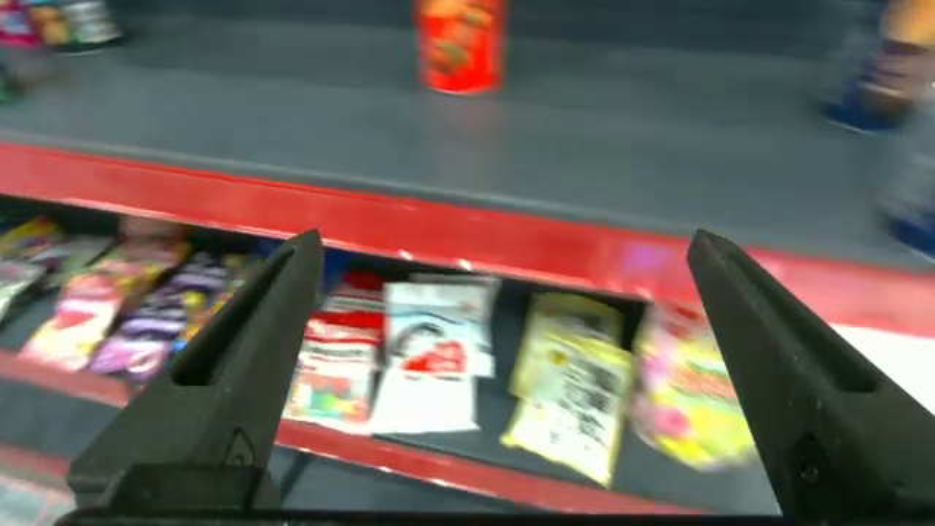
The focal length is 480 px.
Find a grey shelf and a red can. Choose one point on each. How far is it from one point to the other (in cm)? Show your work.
Grey shelf: pixel (482, 219), depth: about 30.1 cm
Red can: pixel (460, 43), depth: about 39.2 cm
Gap in the image plane: about 15.4 cm
Depth gap = 39.2 - 30.1 = 9.1 cm
Total distance = sqrt(gap in the image plane^2 + depth gap^2) = sqrt(15.4^2 + 9.1^2) = 17.9 cm
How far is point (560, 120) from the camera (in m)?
0.39
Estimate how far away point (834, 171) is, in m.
0.33
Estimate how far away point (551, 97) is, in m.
0.42
